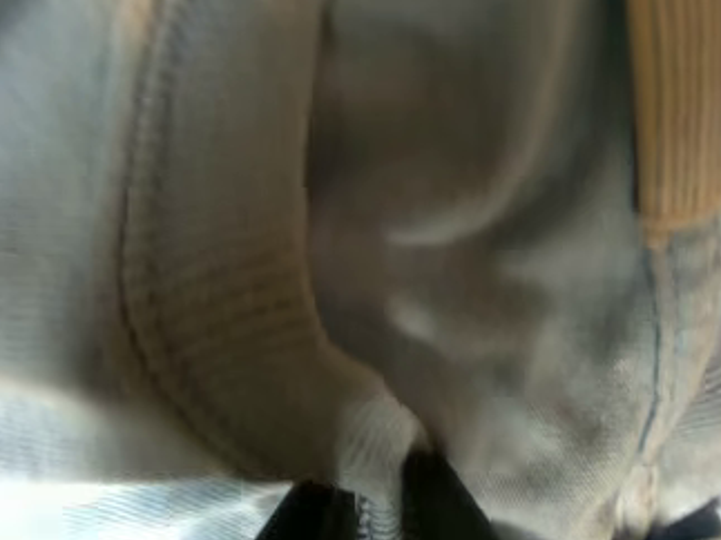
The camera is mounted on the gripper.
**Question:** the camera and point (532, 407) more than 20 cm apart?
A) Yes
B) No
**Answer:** B

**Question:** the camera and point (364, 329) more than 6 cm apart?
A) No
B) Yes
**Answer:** B

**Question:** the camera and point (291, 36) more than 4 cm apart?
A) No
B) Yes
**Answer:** B

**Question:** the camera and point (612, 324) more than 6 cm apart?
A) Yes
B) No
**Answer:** A

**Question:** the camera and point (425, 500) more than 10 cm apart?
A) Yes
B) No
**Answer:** B

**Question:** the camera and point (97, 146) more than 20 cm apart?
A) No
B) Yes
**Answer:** A

